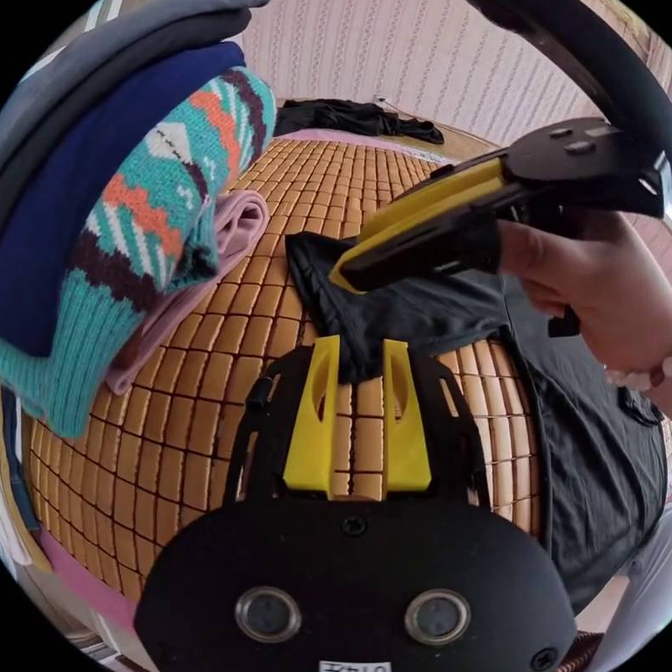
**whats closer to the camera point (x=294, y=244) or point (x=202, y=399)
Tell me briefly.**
The nearer one is point (x=202, y=399).

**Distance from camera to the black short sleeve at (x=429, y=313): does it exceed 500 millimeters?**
No

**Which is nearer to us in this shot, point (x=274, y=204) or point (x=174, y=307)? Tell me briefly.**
Point (x=174, y=307) is nearer.

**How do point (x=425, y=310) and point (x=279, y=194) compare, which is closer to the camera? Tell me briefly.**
Point (x=425, y=310) is nearer the lens.

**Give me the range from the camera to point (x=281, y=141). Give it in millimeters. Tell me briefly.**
About 490 millimeters.

